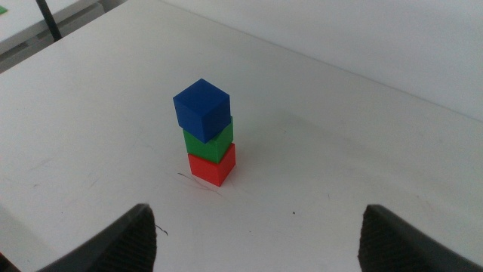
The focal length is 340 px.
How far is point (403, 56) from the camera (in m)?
0.610
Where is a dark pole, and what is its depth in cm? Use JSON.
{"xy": [50, 20], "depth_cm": 75.9}
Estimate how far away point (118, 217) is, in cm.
48.1
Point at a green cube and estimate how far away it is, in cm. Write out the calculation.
Position in the image: (210, 150)
Opposite edges: (187, 150), (233, 138)
Size in the image = sqrt((233 - 187)**2 + (150 - 138)**2) = 48 px
Physical size ~ 6.6 cm
Depth = focal length * physical size / size in the image = 340 * 6.6 / 48 = 46.8 cm
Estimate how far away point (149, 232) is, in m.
0.109
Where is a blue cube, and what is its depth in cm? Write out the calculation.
Position in the image: (201, 102)
Opposite edges: (181, 126), (225, 93)
Size in the image = sqrt((225 - 181)**2 + (126 - 93)**2) = 55 px
Physical size ~ 7.3 cm
Depth = focal length * physical size / size in the image = 340 * 7.3 / 55 = 45.1 cm
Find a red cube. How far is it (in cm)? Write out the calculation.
Position in the image: (210, 171)
Opposite edges: (191, 173), (235, 162)
Size in the image = sqrt((235 - 191)**2 + (173 - 162)**2) = 45 px
Physical size ~ 6.8 cm
Depth = focal length * physical size / size in the image = 340 * 6.8 / 45 = 51.4 cm
